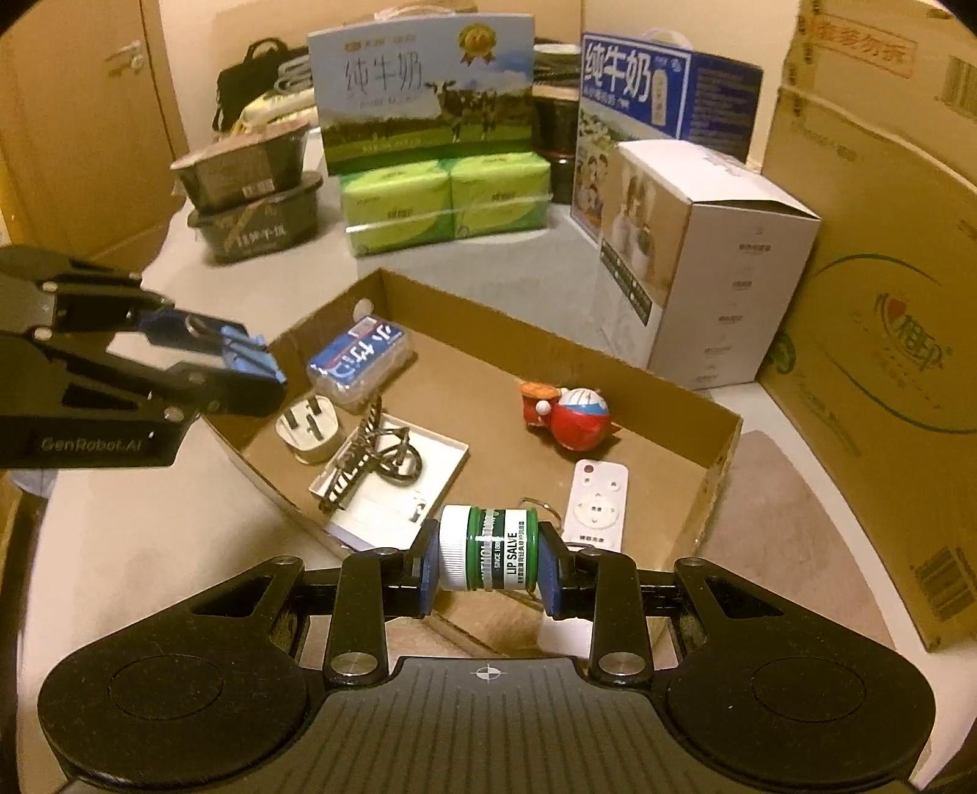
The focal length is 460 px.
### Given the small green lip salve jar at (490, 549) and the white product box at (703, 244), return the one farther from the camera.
That's the white product box.

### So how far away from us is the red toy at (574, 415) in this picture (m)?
Approximately 0.31 metres.

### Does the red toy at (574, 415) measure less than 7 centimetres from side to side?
Yes

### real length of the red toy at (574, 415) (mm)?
It comes to about 67 millimetres.

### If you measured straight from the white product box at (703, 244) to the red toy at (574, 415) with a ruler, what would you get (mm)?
150 millimetres

